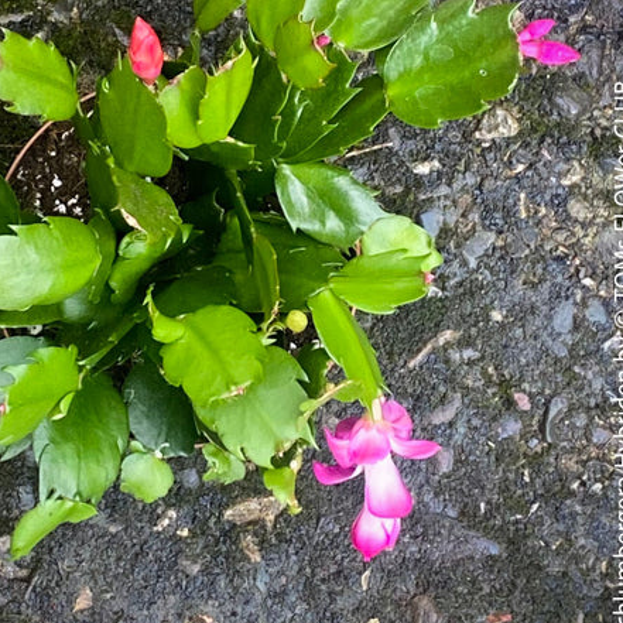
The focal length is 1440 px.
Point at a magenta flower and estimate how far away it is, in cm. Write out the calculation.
Pixel: (376, 469)
Edge pixels: (373, 557), (375, 400)
Size in the image = √((375 - 373)² + (557 - 400)²) = 157 px
True size ≈ 5.5 cm
Depth = focal length · true size / size in the image = 1440 · 5.5 / 157 = 50.4 cm
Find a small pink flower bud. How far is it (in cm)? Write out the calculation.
Pixel: (146, 51)
Edge pixels: (140, 19), (150, 79)
Size in the image = √((150 - 140)² + (79 - 19)²) = 61 px
True size ≈ 2.1 cm
Depth = focal length · true size / size in the image = 1440 · 2.1 / 61 = 49.6 cm
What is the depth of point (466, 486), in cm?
63.3
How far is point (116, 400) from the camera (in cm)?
55.1
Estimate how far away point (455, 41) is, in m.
0.501
